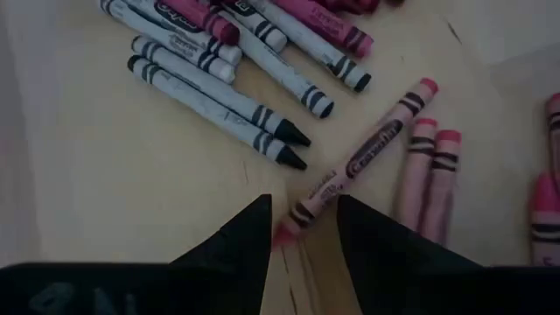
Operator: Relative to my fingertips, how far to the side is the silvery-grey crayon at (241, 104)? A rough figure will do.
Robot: 3 centimeters to the left, roughly.
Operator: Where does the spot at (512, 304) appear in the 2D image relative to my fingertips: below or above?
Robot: In the 2D image, the spot at (512, 304) is below the fingertips.
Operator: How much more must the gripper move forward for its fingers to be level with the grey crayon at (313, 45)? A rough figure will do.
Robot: It's 3 centimeters.
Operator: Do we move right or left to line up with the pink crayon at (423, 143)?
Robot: right
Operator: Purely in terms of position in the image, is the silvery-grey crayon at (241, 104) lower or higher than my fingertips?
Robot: In the image, the silvery-grey crayon at (241, 104) appears higher than the fingertips.
